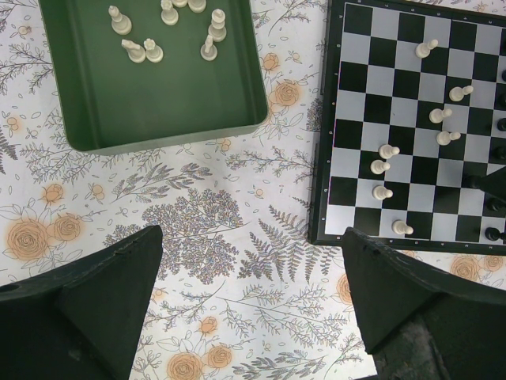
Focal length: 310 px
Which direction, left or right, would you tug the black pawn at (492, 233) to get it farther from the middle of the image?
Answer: Right.
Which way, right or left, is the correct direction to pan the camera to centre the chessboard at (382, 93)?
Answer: Right.
